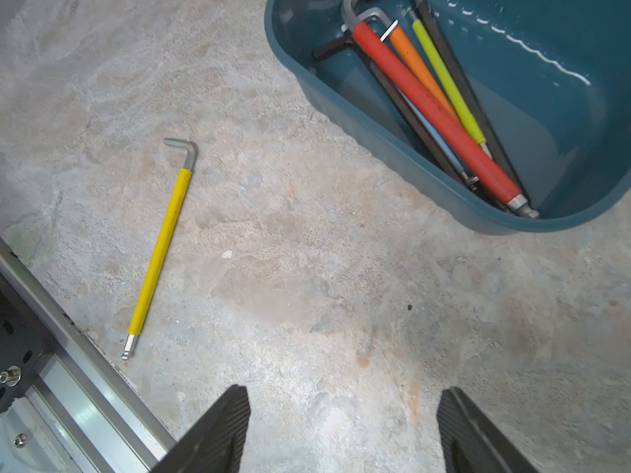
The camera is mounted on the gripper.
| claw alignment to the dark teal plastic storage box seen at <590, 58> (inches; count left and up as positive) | -7, 4 |
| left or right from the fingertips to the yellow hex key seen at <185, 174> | left |
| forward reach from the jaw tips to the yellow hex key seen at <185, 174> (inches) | 7 |
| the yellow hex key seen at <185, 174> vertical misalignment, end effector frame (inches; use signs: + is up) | 1 |
